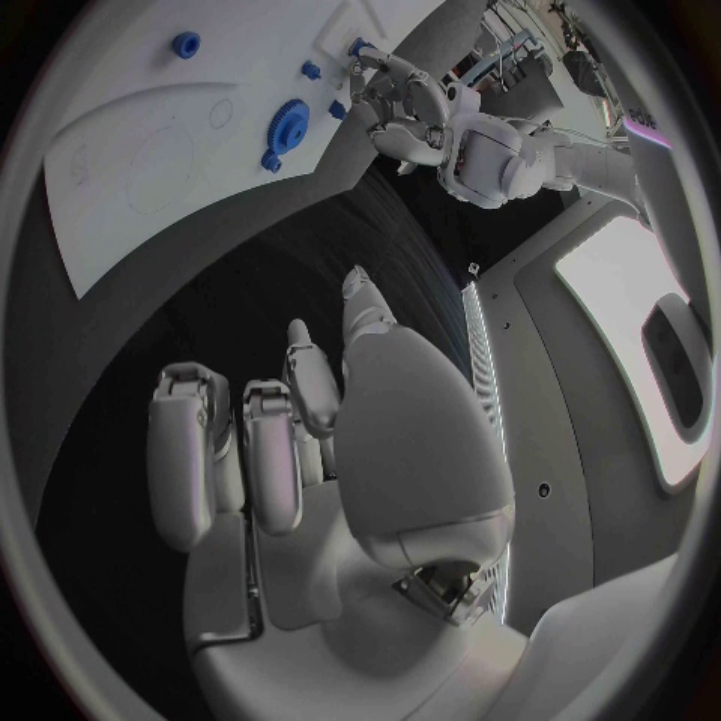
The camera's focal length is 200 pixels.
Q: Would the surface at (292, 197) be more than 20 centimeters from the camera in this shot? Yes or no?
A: yes
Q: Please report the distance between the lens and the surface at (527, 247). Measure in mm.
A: roughly 2078 millimeters
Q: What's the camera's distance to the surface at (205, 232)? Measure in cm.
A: roughly 20 centimeters
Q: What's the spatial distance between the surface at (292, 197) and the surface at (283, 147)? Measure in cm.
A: roughly 19 centimeters
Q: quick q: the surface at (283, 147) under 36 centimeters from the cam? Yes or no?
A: yes
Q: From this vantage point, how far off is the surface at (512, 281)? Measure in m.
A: roughly 2.12 meters
